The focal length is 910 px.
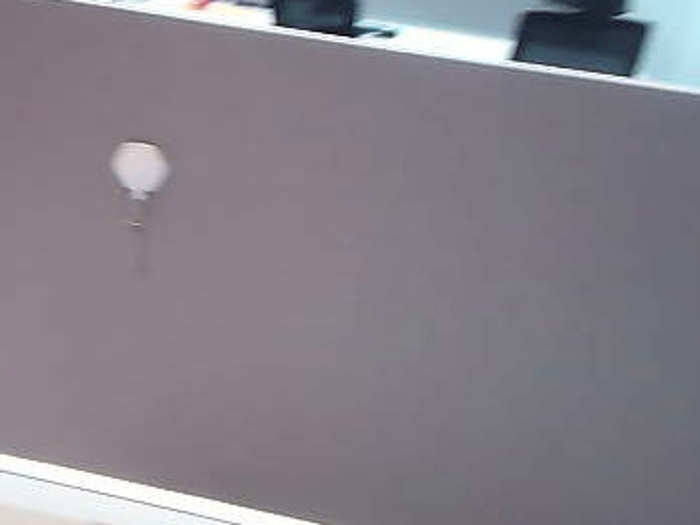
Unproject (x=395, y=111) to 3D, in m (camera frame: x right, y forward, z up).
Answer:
(0.025, 0.518, 0.085)

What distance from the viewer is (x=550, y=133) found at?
51.1 cm

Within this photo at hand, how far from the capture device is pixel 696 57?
10.770 ft

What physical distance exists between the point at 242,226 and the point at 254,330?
0.227 feet

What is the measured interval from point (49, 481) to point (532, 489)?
1.109 ft

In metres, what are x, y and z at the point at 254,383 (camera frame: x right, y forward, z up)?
(-0.062, 0.587, -0.078)

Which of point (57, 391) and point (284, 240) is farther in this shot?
point (57, 391)

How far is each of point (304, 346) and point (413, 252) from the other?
9.3 centimetres

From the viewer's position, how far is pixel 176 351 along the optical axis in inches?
23.11

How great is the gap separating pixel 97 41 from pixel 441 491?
0.352 meters

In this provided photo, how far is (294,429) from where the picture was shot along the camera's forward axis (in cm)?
59.4

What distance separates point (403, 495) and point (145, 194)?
0.840ft

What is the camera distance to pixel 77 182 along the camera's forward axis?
559 millimetres

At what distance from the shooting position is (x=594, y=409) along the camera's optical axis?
0.560 metres

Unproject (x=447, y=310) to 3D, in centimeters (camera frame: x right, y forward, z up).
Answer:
(5.8, 55.2, -2.9)

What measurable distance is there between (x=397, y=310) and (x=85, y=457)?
0.814ft

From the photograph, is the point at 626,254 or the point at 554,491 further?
the point at 554,491

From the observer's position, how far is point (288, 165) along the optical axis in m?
0.536

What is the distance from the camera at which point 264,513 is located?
621 mm

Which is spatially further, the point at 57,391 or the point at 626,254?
the point at 57,391

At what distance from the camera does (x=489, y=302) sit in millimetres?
547
